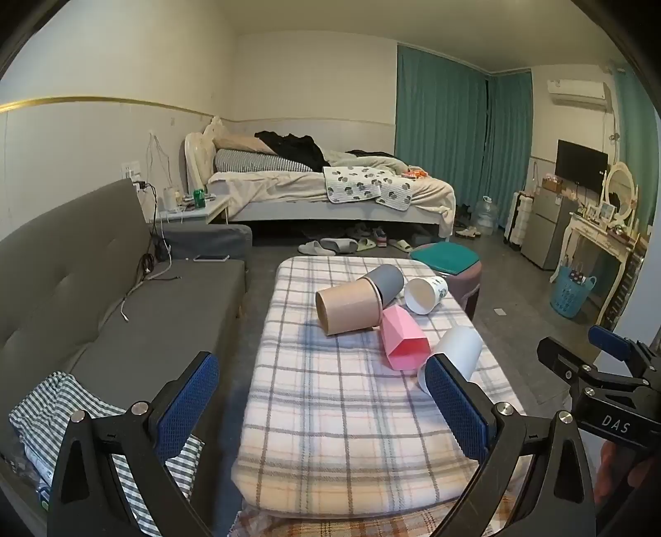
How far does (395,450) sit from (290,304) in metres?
0.324

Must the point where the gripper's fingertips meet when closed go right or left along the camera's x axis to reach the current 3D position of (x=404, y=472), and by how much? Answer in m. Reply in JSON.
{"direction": "right", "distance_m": 0.091}

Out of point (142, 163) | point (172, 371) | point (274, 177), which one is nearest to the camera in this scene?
point (172, 371)

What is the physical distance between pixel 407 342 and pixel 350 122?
3250 mm

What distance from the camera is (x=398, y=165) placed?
6.694 feet

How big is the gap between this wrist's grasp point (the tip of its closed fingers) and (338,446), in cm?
18.9

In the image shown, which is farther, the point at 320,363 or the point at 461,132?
the point at 461,132

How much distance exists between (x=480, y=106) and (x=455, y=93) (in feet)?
1.631

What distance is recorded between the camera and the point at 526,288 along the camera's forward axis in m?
1.551

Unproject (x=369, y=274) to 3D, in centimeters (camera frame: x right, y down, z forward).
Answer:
(8.9, -1.4, 46.4)

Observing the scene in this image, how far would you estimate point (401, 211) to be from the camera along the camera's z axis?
1855mm

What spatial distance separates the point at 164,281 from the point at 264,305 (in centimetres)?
54.4

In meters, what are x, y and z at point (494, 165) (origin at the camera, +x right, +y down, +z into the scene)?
(2.615, -1.774, 2.885)

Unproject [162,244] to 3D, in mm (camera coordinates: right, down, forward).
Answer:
(-773, -184, 1051)

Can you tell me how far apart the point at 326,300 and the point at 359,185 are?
157.2 cm

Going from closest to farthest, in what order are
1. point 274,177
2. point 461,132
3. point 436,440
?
1. point 436,440
2. point 274,177
3. point 461,132

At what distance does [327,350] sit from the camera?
0.382m

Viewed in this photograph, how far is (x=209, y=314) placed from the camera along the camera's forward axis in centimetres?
76.7

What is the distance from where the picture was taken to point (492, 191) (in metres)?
3.033

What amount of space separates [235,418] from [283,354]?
546 millimetres

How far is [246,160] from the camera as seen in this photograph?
70.94 inches

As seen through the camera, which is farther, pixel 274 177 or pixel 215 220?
pixel 274 177

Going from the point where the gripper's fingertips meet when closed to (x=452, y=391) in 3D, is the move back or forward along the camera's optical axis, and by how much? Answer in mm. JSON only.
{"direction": "back", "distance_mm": 51}

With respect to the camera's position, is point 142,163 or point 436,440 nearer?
point 436,440

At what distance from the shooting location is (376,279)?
449 mm

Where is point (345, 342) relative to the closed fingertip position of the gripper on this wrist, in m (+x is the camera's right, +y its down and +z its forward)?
(0.038, 0.060, 0.268)

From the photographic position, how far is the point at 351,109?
268.0 cm
